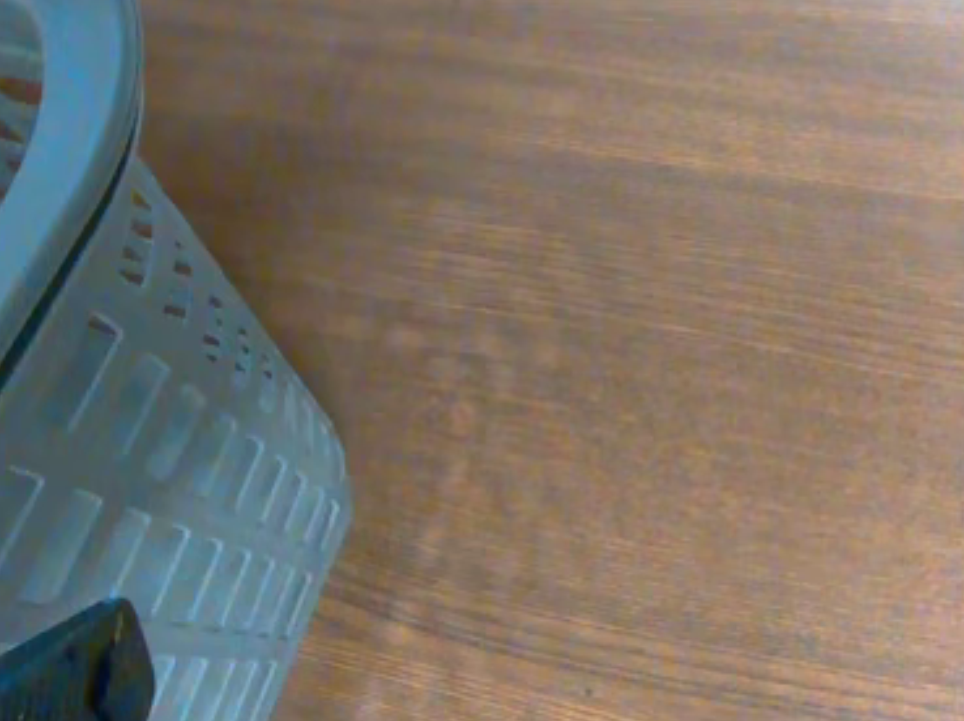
To get my fingers lined up with the grey perforated basket at (37, 442), which way and how far do I move sideways? (Unit: inches)
Answer:
left: 4 inches
How far to go forward till I'm level with the grey perforated basket at (37, 442)? (Unit: inches)
Answer:
3 inches
